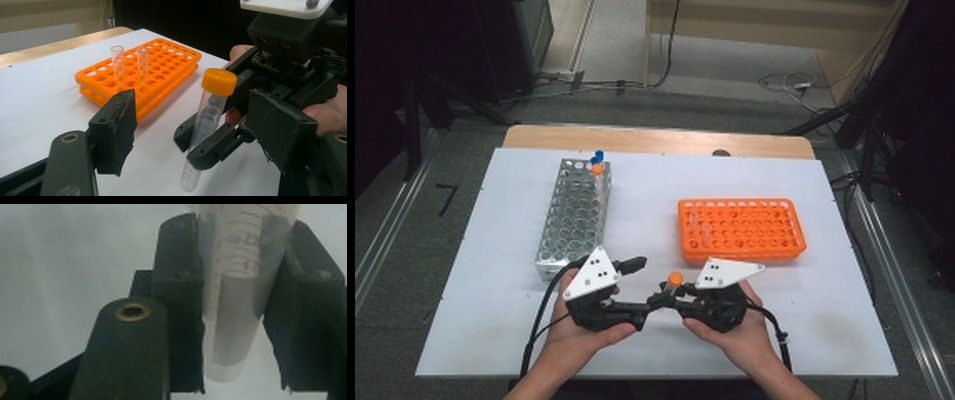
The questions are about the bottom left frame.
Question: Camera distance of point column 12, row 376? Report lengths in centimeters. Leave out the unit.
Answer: 6

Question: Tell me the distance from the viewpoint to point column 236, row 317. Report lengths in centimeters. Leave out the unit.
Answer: 9

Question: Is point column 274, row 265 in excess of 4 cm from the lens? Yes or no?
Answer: yes

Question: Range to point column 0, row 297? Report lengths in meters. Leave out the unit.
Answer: 0.24

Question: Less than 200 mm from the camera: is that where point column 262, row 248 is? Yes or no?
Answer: yes

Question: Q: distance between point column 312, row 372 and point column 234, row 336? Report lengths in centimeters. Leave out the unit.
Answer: 2

